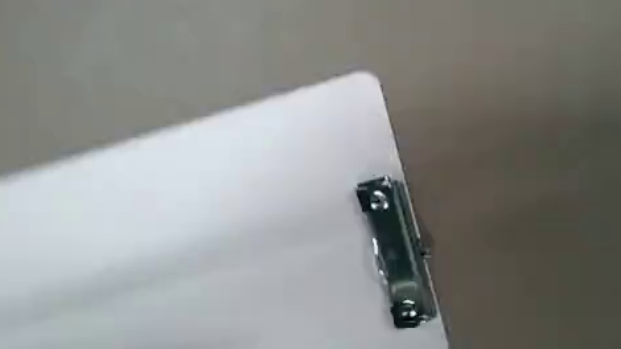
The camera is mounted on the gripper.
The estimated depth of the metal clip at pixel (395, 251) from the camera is thirty-one centimetres.
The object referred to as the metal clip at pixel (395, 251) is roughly ten centimetres long.
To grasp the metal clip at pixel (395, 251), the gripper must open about three centimetres.
